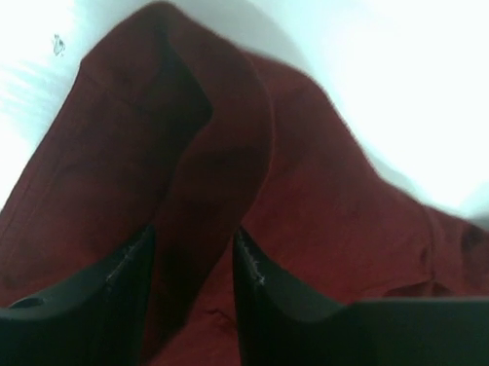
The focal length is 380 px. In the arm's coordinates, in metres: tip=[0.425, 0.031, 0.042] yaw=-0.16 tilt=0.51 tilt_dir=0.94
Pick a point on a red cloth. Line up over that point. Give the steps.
Red cloth: pixel (192, 135)
Going straight down, the gripper lands at: (185, 217)
Error right in the image ≈ 0.005 m
Error up in the image ≈ 0.032 m
Image right, in the arm's axes = (cos(yaw), sin(yaw)) = (cos(-0.16), sin(-0.16)) = (0.987, -0.159)
Image up, in the arm's axes = (-sin(yaw), cos(yaw)) = (0.159, 0.987)
Move = error right * image right + error up * image up = 0.005 * (0.987, -0.159) + 0.032 * (0.159, 0.987) = (0.010, 0.031) m
Goal = tip + move = (0.425, 0.031) + (0.010, 0.031) = (0.435, 0.062) m
Length of the move = sqrt(0.010^2 + 0.031^2) = 0.033 m
Lined up already (within 0.02 m)? 0.033 >= 0.02, so no
